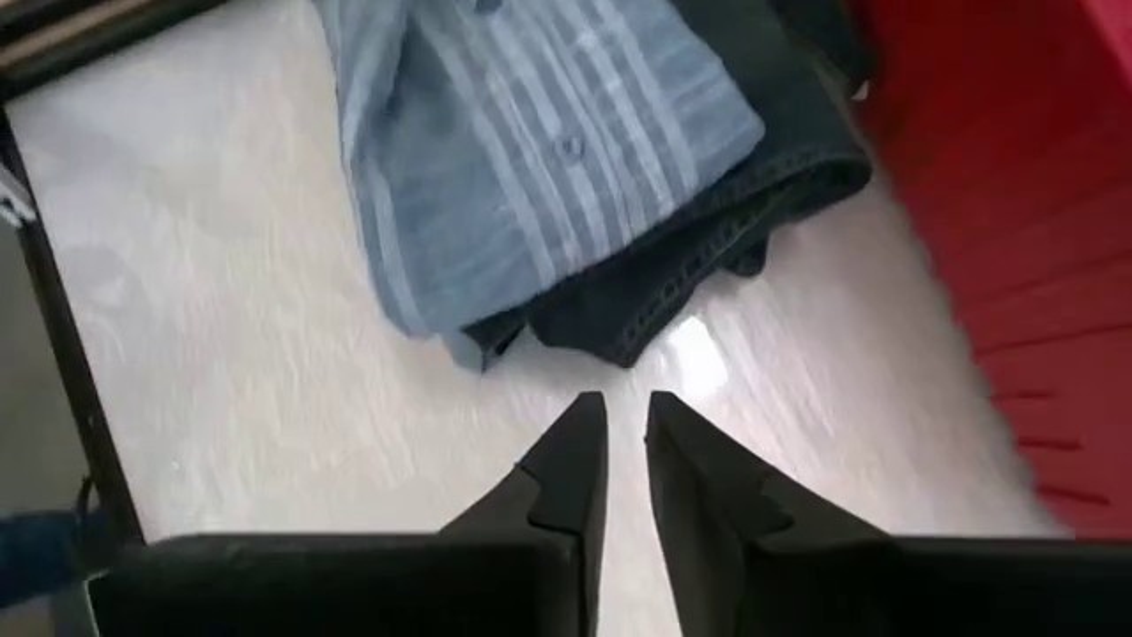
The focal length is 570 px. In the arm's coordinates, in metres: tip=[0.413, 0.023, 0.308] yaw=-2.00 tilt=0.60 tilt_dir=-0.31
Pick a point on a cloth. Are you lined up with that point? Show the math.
Cloth: at (549, 115)
Spot straight below the gripper: (619, 447)
Error right in the picture ≈ -0.033 m
Error up in the picture ≈ 0.160 m
Picture right, in the arm's axes = (cos(yaw), sin(yaw)) = (cos(-2.00), sin(-2.00)) = (-0.416, -0.909)
Picture up, in the arm's axes = (-sin(yaw), cos(yaw)) = (0.909, -0.416)
Move = error right × picture right + error up × picture up = -0.033 × (-0.416, -0.909) + 0.160 × (0.909, -0.416) = (0.159, -0.037) m
Goal = tip + move = (0.413, 0.023) + (0.159, -0.037) = (0.572, -0.014) m
Distance to move = √(0.159² + (-0.037)²) = 0.163 m
Lined up (within 0.02 m)? 0.163 ≥ 0.02, so no
